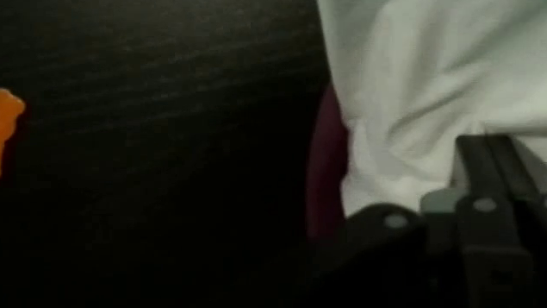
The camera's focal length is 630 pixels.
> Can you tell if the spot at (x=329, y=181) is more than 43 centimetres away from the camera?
no
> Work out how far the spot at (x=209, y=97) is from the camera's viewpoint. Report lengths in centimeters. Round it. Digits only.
21
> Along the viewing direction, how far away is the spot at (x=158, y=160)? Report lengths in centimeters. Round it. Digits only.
22
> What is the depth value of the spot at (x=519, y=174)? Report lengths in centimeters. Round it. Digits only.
14
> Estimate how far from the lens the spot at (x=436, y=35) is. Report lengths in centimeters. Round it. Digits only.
16
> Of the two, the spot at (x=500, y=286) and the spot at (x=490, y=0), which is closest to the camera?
spot at (x=500, y=286)
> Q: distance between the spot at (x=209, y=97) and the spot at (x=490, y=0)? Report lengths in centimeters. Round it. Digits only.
10
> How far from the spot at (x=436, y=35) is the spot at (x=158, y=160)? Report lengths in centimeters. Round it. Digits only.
11
